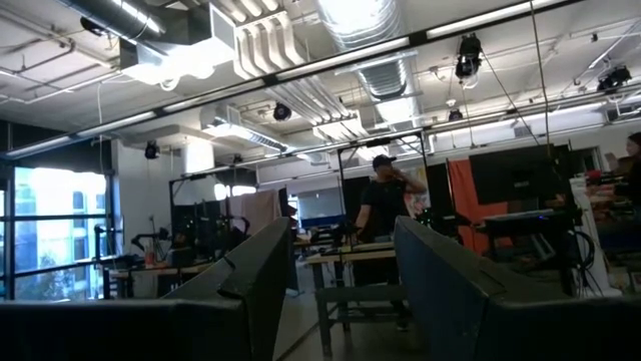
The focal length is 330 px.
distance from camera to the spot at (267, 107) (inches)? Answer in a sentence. In this image, the depth of the spot at (267, 107) is roughly 171.3 in.
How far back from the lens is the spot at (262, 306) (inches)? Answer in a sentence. From where the picture was taken, the spot at (262, 306) is about 2.8 in away.
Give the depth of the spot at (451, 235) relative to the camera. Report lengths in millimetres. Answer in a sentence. From the lens, the spot at (451, 235) is about 2827 mm away.
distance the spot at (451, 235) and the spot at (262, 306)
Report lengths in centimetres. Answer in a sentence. The distance of the spot at (451, 235) from the spot at (262, 306) is about 302.7 cm.
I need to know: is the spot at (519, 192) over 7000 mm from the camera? nope
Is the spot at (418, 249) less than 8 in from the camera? yep
